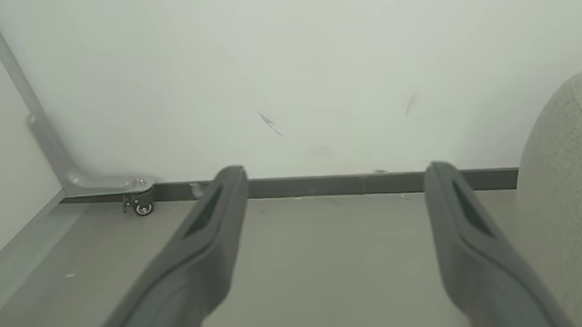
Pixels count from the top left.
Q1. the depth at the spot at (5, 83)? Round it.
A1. 93 cm

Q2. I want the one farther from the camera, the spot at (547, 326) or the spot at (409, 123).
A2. The spot at (409, 123)

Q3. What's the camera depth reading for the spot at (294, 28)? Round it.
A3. 77 cm

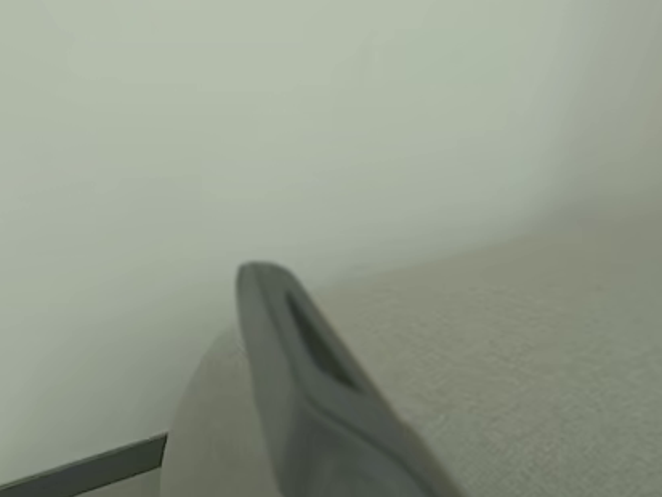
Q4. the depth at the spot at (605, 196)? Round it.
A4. 138 cm

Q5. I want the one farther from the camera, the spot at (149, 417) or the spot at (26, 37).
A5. The spot at (149, 417)

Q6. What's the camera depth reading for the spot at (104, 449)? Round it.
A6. 91 cm

